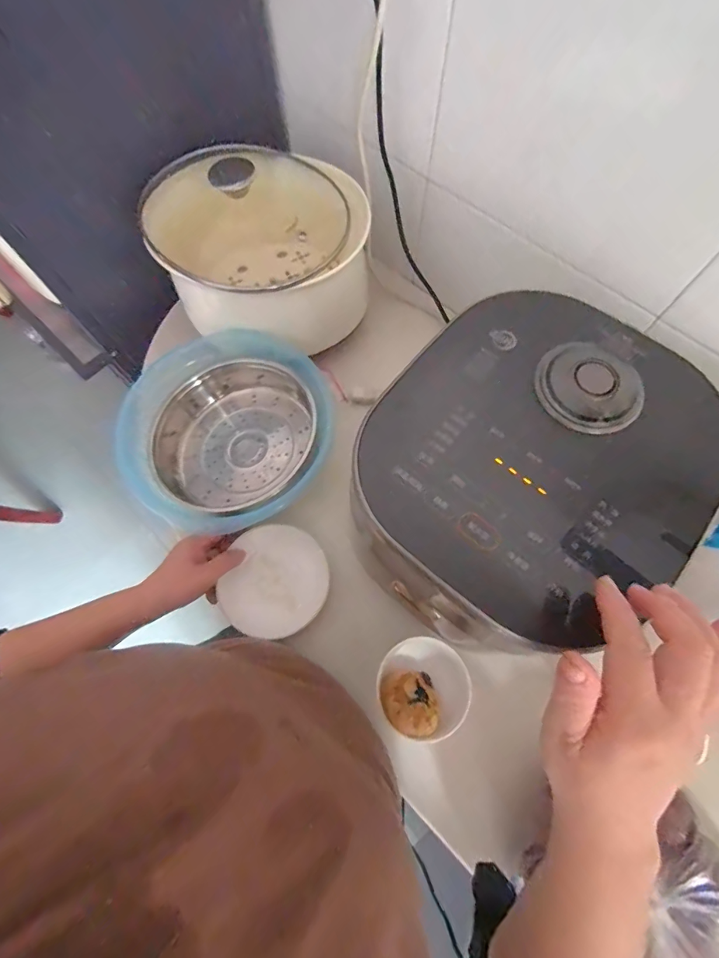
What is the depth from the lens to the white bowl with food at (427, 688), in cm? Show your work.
Opposite edges: (428, 637), (428, 742)
Physical size across the line of sight: about 11.1 cm
Size in pixels = 742 - 637 = 105 px
Focal length: about 410 px
Distance from the camera = focal length * physical size / size in pixels = 410 * 11.1 / 105 = 43.3 cm
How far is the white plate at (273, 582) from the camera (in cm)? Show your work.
Opposite edges: (272, 523), (272, 640)
Physical size across the line of sight: about 14.1 cm
Size in pixels = 640 - 523 = 117 px
Distance from the camera = focal length * physical size / size in pixels = 410 * 14.1 / 117 = 49.4 cm
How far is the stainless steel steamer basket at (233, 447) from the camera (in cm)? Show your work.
Opposite edges: (151, 437), (315, 437)
Physical size across the line of sight: about 21.2 cm
Size in pixels = 315 - 151 = 164 px
Distance from the camera = focal length * physical size / size in pixels = 410 * 21.2 / 164 = 53.0 cm
